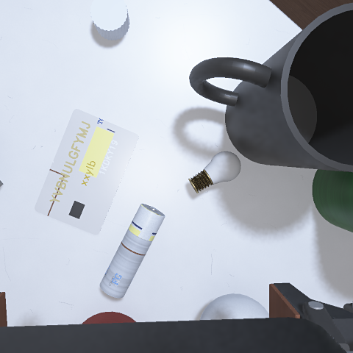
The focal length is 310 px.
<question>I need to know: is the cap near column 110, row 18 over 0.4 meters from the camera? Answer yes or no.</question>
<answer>No.</answer>
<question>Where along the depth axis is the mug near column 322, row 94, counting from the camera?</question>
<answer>About 23.2 centimeters.</answer>
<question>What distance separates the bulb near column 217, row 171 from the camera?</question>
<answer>About 22.8 centimeters.</answer>
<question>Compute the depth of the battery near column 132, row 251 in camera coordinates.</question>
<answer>About 22.6 centimeters.</answer>
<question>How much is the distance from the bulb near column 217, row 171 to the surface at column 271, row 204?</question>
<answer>About 6.0 centimeters.</answer>
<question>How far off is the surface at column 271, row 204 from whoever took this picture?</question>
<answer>About 25.3 centimeters.</answer>
